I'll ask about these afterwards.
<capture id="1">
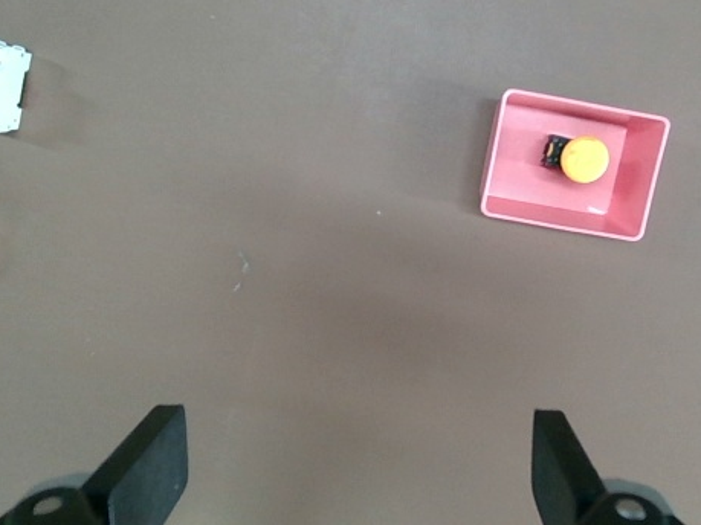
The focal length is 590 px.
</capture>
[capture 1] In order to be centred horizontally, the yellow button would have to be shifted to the left.
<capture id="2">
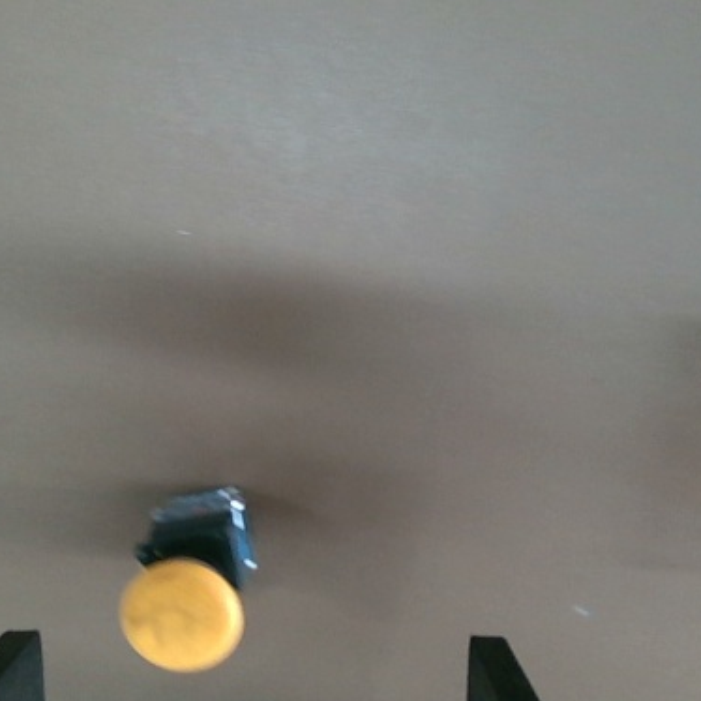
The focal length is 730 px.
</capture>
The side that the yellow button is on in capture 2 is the left.
